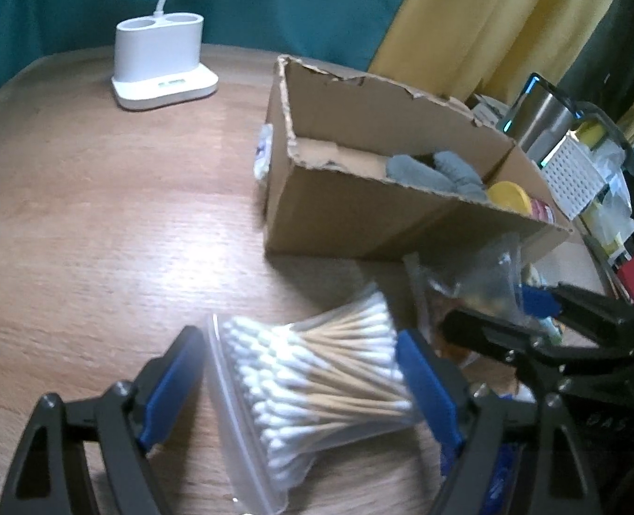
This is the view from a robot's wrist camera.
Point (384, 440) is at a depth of 0.11 meters.
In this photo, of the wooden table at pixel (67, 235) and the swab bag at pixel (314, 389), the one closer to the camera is the swab bag.
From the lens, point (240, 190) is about 0.17 meters away.
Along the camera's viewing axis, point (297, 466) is 0.09 meters out.
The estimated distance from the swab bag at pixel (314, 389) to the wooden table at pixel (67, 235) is 0.15 meters.
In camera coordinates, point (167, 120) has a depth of 0.19 meters.
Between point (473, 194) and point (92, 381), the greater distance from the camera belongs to point (473, 194).
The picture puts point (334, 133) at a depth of 0.21 meters.
